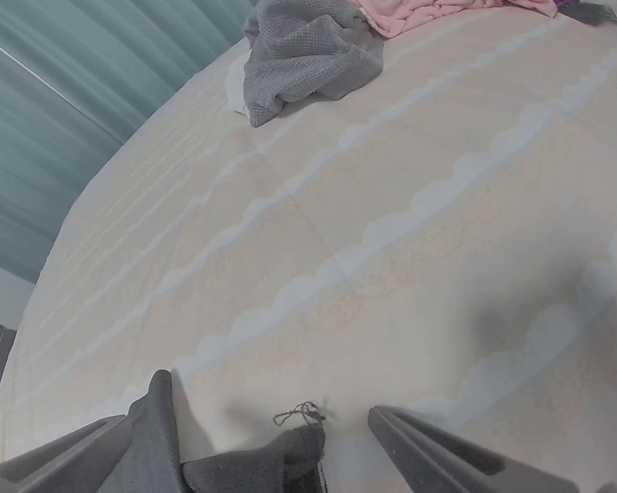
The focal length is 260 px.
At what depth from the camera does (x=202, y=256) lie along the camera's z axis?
183mm

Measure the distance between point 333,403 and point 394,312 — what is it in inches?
1.74

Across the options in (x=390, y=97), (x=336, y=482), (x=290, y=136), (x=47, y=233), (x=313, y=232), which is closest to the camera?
(x=336, y=482)

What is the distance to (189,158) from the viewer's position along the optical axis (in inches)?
12.40

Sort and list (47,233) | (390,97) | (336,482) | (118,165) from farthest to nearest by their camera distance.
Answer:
(47,233)
(118,165)
(390,97)
(336,482)

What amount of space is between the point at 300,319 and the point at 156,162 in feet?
1.394

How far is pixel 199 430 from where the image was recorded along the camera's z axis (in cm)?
10.3

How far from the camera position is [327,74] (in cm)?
20.6

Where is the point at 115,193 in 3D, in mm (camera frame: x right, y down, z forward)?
(-405, -132, 463)

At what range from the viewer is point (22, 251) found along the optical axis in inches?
50.05

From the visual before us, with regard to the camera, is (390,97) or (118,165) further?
(118,165)

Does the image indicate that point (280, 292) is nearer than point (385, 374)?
No

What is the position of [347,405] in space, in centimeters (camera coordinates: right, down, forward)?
(1.8, 6.0, 9.0)

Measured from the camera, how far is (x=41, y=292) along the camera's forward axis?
45.8 centimetres

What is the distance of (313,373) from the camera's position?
0.338 feet

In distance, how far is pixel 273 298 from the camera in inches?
5.27

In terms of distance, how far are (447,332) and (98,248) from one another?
1.497ft

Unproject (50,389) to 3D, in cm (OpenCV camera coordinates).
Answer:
(-31.7, 17.3, 18.9)

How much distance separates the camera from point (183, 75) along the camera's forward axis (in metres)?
1.092

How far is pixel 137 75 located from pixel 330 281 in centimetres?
147.8

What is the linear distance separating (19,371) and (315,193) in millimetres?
683

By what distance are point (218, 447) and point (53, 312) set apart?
0.475m

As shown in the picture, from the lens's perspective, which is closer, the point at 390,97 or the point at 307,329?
the point at 307,329
